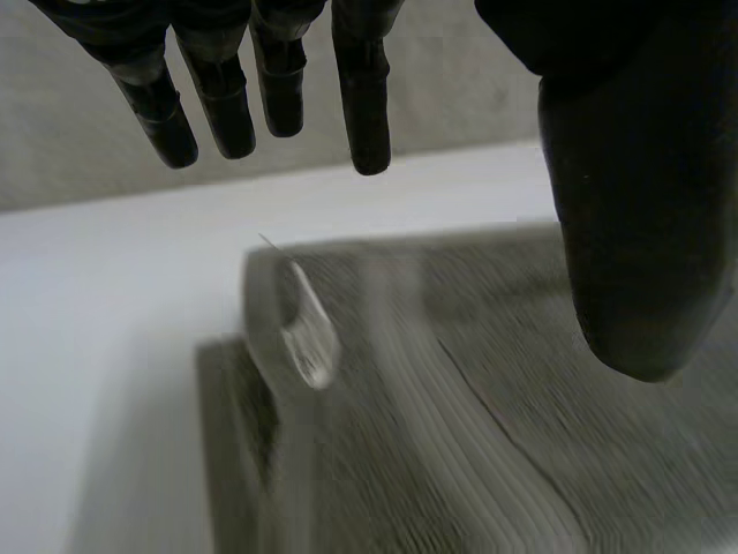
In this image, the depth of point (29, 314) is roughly 33.4 cm.
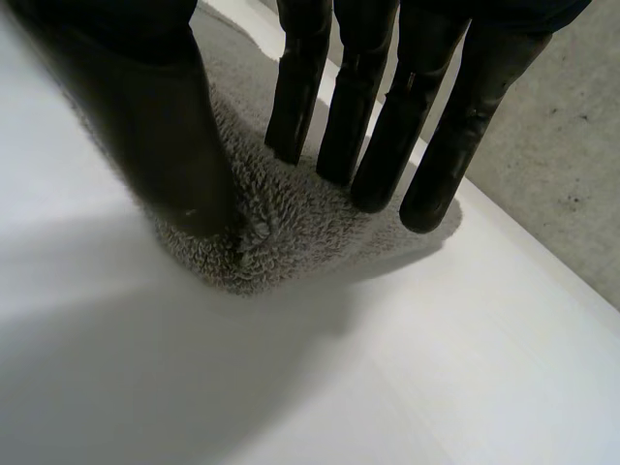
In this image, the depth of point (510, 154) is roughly 59.6 cm.
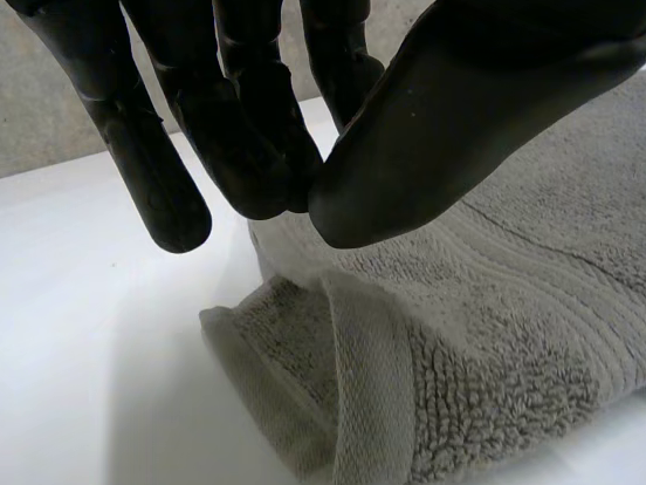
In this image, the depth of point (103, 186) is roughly 48.2 cm.
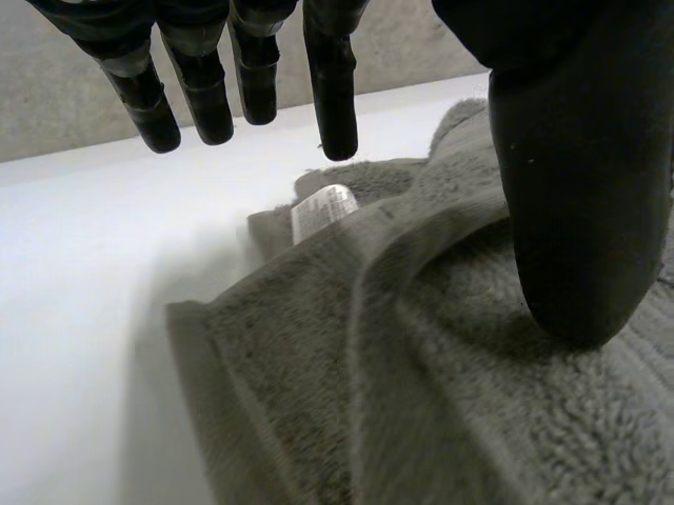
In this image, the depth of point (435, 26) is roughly 62.8 cm.
